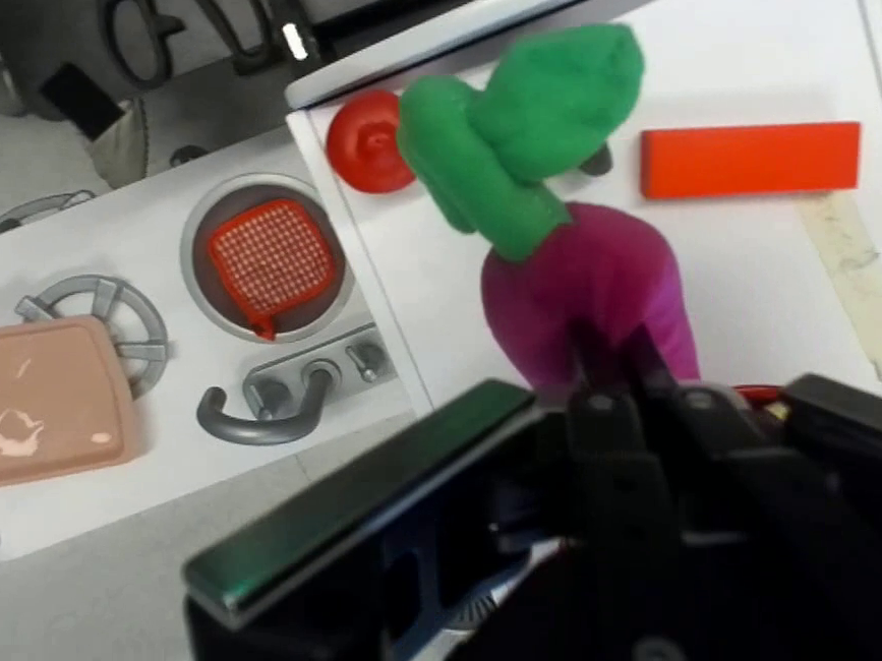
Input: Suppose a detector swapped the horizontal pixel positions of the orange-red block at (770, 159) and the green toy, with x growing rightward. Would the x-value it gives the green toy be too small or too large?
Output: too large
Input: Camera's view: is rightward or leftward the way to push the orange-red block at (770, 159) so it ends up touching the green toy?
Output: leftward
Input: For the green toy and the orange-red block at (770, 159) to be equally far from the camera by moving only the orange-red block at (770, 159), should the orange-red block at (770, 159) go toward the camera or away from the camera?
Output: toward the camera
